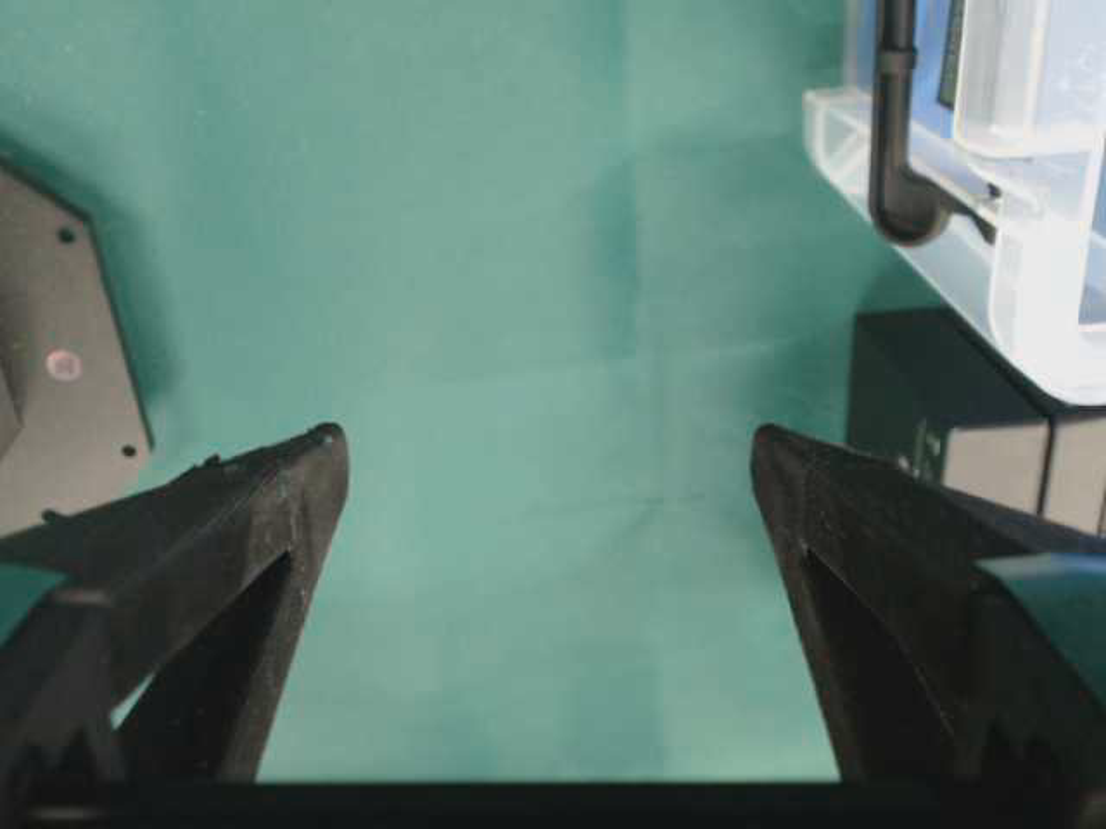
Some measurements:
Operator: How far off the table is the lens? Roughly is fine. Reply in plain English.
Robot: It's 36 centimetres up.
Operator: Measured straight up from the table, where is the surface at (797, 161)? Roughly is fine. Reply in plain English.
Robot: Its height is 0 centimetres.
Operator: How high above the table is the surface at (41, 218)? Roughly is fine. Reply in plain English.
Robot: It's 2 centimetres up.
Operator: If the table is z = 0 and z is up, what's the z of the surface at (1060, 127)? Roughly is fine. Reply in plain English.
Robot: It's 16 centimetres up.
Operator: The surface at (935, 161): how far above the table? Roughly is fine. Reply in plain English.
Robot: It's 11 centimetres up.
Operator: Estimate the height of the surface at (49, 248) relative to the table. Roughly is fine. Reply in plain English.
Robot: It's 2 centimetres up.
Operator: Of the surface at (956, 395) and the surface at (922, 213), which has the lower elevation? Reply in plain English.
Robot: It's the surface at (956, 395).
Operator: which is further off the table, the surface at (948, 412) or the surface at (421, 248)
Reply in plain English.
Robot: The surface at (948, 412) is higher.
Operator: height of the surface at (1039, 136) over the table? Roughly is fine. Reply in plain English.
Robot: It's 16 centimetres up.
